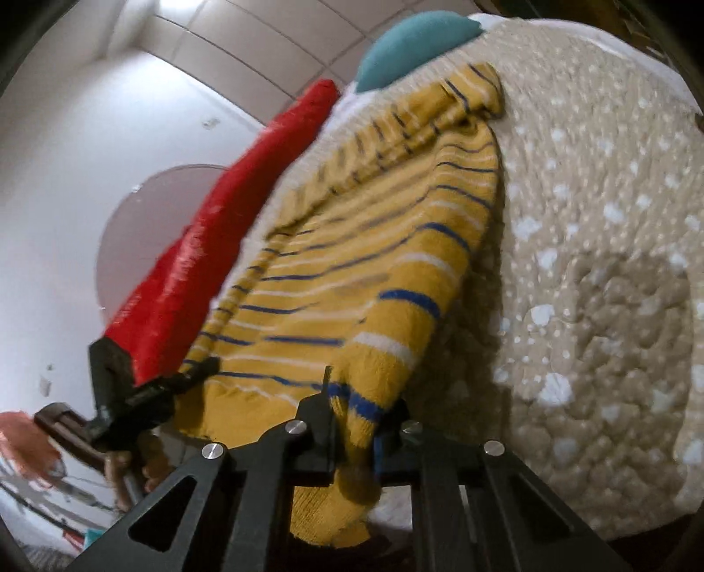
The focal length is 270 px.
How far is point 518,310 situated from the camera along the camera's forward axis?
0.10 m

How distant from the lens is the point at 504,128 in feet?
0.50

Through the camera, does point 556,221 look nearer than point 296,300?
Yes

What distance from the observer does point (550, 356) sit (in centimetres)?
8.5

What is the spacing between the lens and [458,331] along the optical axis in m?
0.12

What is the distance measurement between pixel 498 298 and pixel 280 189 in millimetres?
669

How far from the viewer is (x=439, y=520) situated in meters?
0.04

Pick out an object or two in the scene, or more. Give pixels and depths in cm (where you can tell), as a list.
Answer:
- sweater (374,247): 21.3 cm
- quilt (594,264)

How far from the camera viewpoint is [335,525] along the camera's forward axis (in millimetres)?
90

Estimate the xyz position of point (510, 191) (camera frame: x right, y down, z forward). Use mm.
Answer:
(99, -67, 132)

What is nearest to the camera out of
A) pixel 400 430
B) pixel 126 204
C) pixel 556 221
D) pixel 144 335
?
pixel 400 430

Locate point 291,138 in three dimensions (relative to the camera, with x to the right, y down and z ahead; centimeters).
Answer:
(-18.5, -54.6, 77.2)

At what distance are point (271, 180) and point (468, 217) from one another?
2.451 feet

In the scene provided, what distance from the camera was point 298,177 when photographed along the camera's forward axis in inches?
22.63

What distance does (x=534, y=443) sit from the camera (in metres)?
0.07

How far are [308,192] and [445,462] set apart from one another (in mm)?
382

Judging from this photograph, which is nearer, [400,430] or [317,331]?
[400,430]

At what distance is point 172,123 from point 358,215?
2.14m
